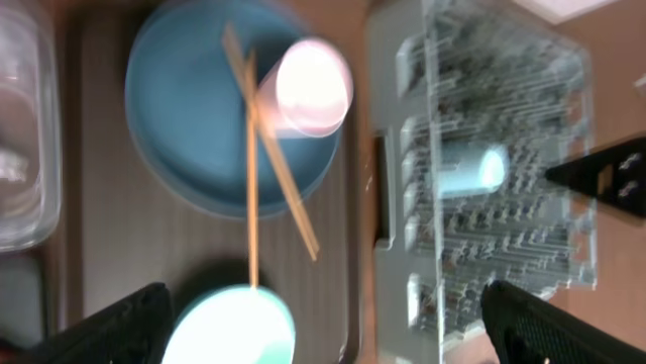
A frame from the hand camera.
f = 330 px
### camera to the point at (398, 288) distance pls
about 41.3 centimeters

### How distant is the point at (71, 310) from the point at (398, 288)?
about 33.4 centimeters

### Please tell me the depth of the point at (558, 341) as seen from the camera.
about 6.6 centimeters

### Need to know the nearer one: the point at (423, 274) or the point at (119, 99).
the point at (119, 99)

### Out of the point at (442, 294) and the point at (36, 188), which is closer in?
the point at (36, 188)

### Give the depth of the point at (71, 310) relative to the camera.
about 25.7 centimeters

